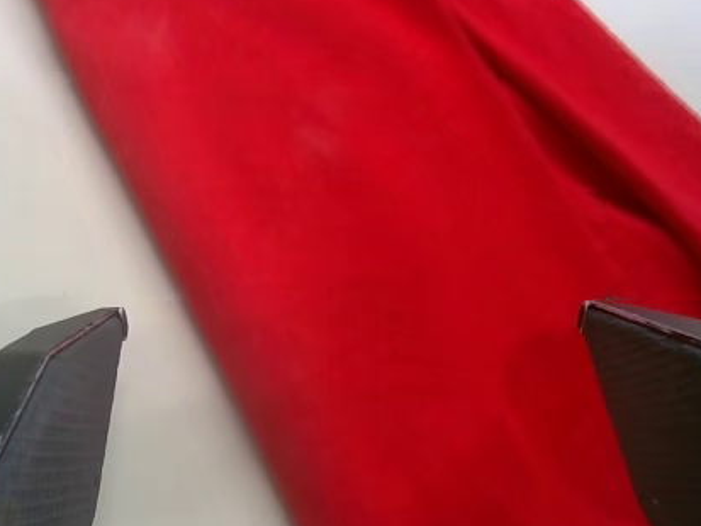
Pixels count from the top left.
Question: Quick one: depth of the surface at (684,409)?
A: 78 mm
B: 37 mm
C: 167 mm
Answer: A: 78 mm

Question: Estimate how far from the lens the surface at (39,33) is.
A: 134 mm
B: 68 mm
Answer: A: 134 mm

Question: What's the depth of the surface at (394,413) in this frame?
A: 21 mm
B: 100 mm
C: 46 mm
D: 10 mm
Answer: B: 100 mm

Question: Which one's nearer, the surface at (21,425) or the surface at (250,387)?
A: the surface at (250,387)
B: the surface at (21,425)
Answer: B: the surface at (21,425)

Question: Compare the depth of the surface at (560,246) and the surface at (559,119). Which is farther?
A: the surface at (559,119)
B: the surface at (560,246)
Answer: A: the surface at (559,119)

